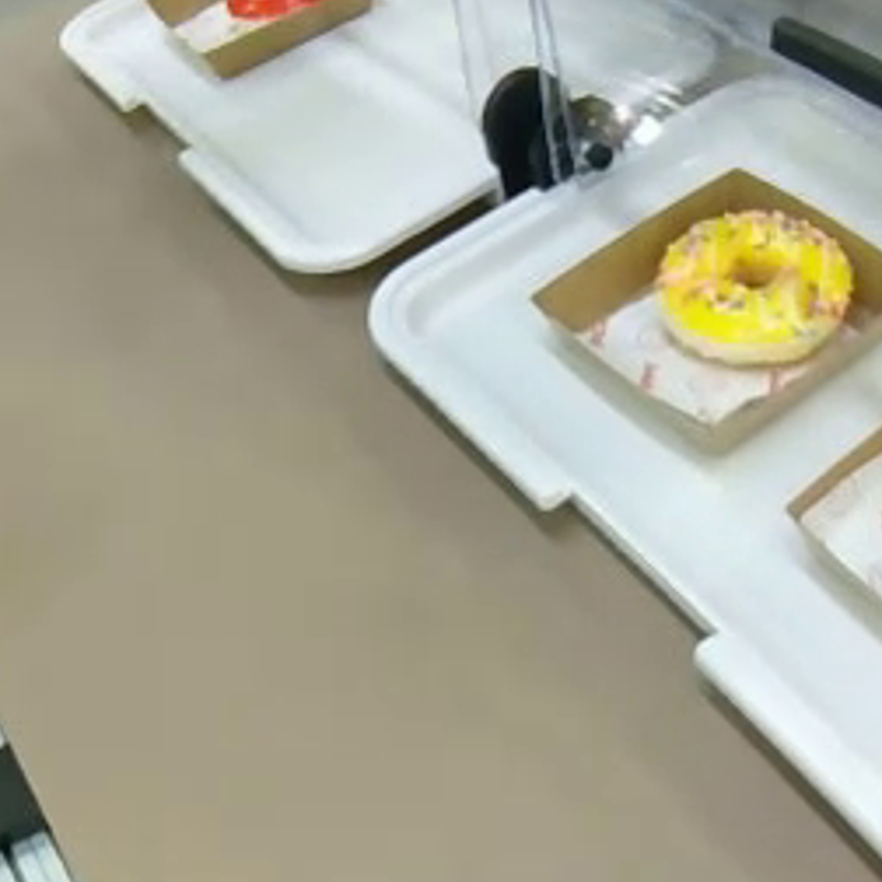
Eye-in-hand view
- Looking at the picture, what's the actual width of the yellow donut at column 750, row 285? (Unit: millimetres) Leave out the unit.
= 93
